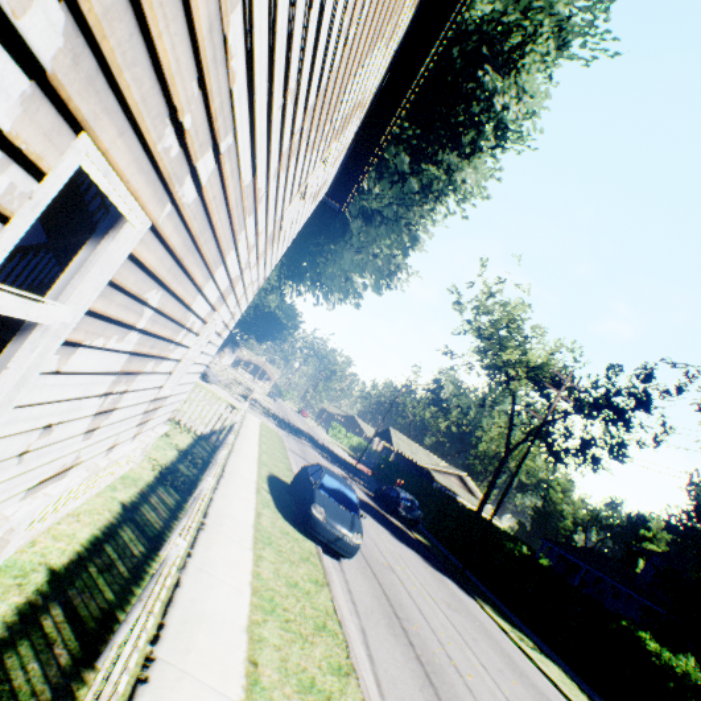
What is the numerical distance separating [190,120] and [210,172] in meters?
0.71

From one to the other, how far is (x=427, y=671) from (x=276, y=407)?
2234 inches

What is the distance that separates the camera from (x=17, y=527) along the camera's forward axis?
13.1ft

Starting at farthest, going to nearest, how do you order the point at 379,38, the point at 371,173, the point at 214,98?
the point at 371,173
the point at 379,38
the point at 214,98

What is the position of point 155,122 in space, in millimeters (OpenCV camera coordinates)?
(-979, -1141, 2024)

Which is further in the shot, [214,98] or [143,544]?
[143,544]

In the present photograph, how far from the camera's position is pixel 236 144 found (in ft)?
10.4

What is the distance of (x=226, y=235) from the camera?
444 centimetres

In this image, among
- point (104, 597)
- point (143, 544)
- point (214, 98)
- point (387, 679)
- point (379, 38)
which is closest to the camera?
point (214, 98)

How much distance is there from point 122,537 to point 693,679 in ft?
58.5

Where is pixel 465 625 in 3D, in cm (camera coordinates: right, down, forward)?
(354, 858, 1369)

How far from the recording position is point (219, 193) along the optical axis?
3.48 m

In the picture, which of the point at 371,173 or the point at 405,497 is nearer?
the point at 371,173

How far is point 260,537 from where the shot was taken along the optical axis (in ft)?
30.6

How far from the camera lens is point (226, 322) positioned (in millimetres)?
8184

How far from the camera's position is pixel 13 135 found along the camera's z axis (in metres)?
1.33

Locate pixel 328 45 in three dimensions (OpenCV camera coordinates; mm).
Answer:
(-212, -2758, 3748)

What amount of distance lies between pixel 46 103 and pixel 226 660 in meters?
5.81

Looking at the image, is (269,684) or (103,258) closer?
(103,258)

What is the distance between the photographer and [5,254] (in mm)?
1614

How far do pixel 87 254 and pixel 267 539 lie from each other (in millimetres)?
8505

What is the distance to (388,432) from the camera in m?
64.8

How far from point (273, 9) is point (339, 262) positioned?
16.2m
